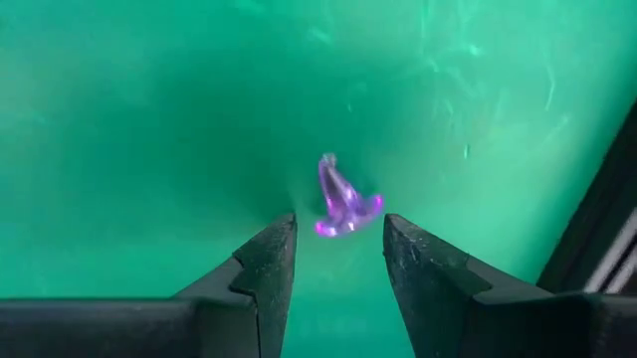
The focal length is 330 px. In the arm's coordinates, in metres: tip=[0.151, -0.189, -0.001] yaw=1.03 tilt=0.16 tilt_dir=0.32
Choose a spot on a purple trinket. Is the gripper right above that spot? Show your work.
Purple trinket: pixel (343, 199)
Where the gripper would land: (345, 222)
Gap right in the image ≈ -0.001 m
Gap up in the image ≈ 0.010 m
Image right, in the arm's axes = (cos(yaw), sin(yaw)) = (cos(1.03), sin(1.03)) = (0.515, 0.857)
Image up, in the arm's axes = (-sin(yaw), cos(yaw)) = (-0.857, 0.515)
Move = gap right * image right + gap up * image up = -0.001 * (0.515, 0.857) + 0.010 * (-0.857, 0.515) = (-0.009, 0.004) m
New position = tip + move = (0.151, -0.189) + (-0.009, 0.004) = (0.142, -0.185) m
Distance to move = sqrt((-0.009)^2 + 0.004^2) = 0.010 m
Lined up (within 0.02 m)? 0.010 < 0.02, so yes
